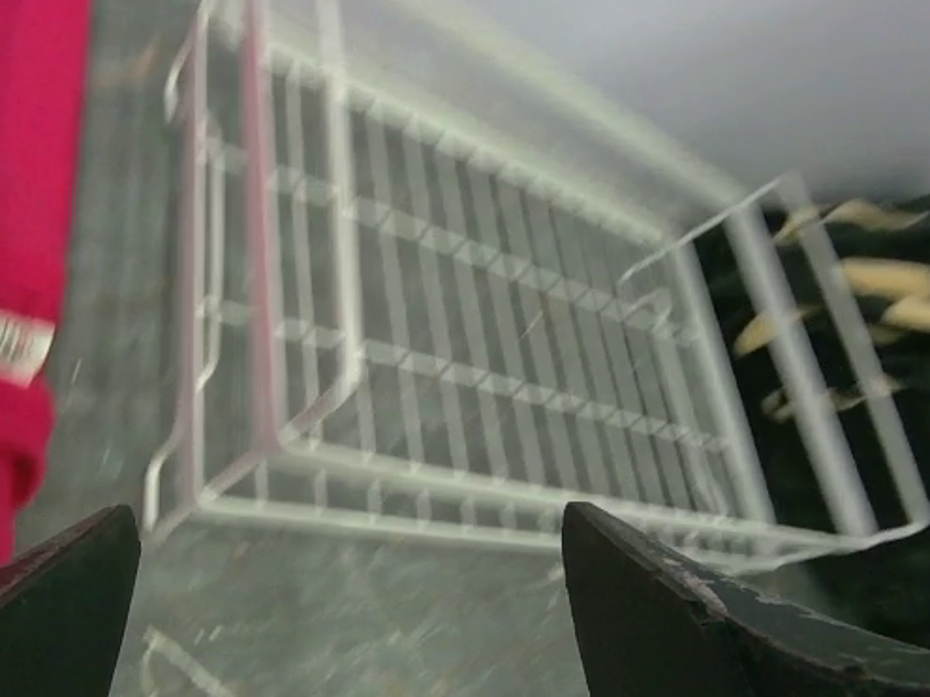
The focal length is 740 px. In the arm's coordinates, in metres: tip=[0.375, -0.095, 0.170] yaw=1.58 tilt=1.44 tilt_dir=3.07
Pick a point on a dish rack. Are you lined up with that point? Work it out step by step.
Dish rack: pixel (448, 327)
Spot straight below the gripper: (103, 664)
Error right in the image ≈ 0.170 m
Error up in the image ≈ 0.219 m
Image right, in the arm's axes = (cos(yaw), sin(yaw)) = (cos(1.58), sin(1.58)) = (-0.009, 1.000)
Image up, in the arm's axes = (-sin(yaw), cos(yaw)) = (-1.000, -0.009)
Move = error right · image right + error up · image up = 0.170 · (-0.009, 1.000) + 0.219 · (-1.000, -0.009) = (-0.221, 0.168) m
New position = tip + move = (0.375, -0.095) + (-0.221, 0.168) = (0.154, 0.073) m
Distance to move = √((-0.221)² + 0.168²) = 0.278 m
Lined up (within 0.02 m)? 0.278 ≥ 0.02, so no
